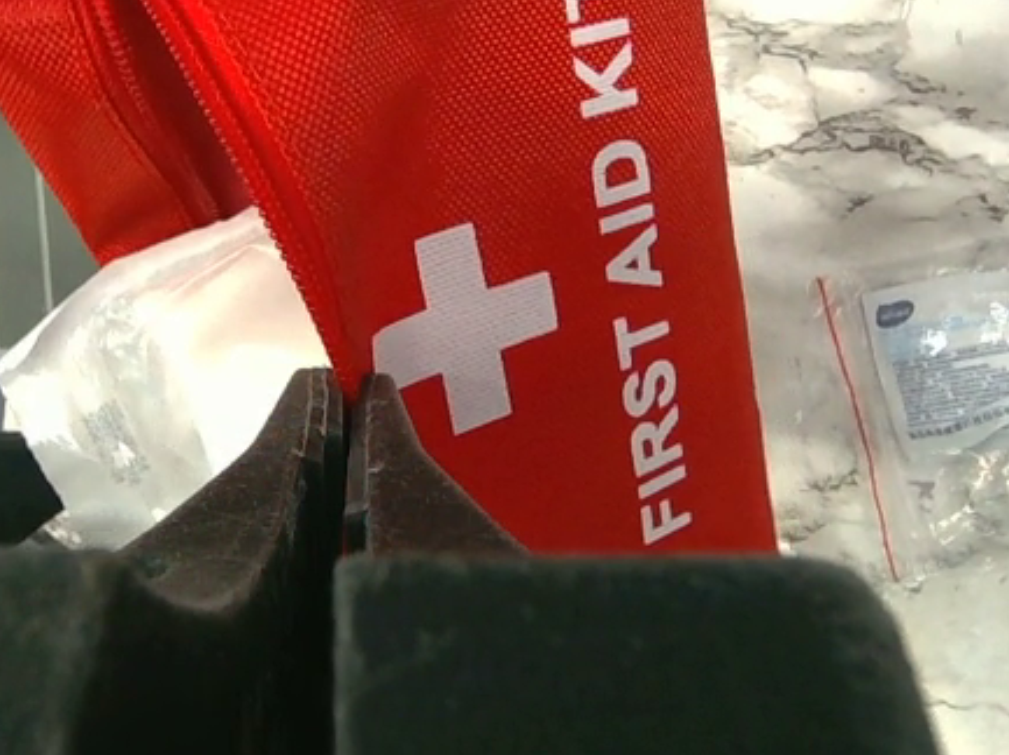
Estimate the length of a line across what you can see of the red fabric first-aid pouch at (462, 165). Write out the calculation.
Physical size ≈ 12.2 cm
Edges: (74, 215), (719, 132)
Size in pixels = √((719 - 74)² + (215 - 132)²) = 650 px
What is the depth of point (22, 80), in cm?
15.5
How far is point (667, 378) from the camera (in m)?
0.161
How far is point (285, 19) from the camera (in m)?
0.130
